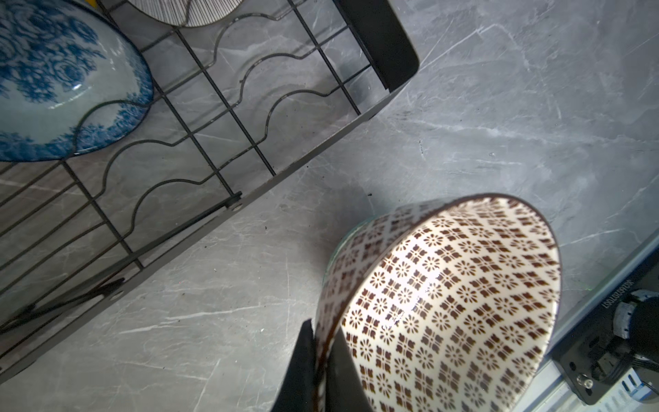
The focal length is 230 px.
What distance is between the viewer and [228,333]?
0.218m

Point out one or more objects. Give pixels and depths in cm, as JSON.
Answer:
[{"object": "blue floral bowl", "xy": [64, 81], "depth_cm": 17.3}]

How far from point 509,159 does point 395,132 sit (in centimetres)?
13.0

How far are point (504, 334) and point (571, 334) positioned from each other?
9.37 inches

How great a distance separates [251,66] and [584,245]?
396mm

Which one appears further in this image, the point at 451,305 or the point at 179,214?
the point at 179,214

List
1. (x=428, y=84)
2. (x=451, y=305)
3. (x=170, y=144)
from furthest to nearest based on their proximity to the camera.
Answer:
(x=428, y=84) > (x=170, y=144) > (x=451, y=305)

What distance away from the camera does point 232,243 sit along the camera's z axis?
216mm

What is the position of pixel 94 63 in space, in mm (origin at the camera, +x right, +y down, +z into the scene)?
(-170, -97, 172)

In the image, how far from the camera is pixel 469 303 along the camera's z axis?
0.450ft

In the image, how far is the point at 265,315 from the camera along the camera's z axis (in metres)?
0.222

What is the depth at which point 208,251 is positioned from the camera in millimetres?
214

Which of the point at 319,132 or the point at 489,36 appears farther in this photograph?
the point at 489,36

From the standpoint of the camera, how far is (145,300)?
8.24 inches

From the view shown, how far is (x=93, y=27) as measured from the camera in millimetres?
153

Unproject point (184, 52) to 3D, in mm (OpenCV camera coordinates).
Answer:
(-120, -122, 202)

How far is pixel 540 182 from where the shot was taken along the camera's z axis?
0.825 ft

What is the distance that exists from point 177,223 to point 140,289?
6.5 centimetres
